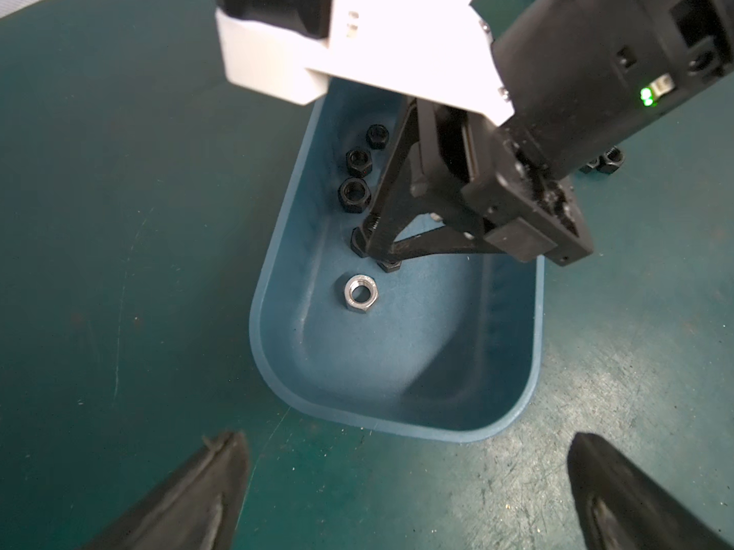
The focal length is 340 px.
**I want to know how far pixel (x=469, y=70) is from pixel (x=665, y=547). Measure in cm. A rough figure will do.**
My estimate is 12 cm.

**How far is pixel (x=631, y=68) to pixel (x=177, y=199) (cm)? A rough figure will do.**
About 29 cm, straight-line.

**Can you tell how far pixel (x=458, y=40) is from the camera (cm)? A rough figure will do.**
Its depth is about 10 cm.

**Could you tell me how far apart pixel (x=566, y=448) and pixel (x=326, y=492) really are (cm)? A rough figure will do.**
That's roughly 17 cm.

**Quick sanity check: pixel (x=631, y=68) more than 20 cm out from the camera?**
nope

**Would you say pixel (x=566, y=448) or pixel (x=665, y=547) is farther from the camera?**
Pixel (x=566, y=448) is farther.

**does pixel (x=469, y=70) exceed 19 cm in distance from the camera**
nope

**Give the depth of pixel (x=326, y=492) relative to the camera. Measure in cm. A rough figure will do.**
Looks like 23 cm.

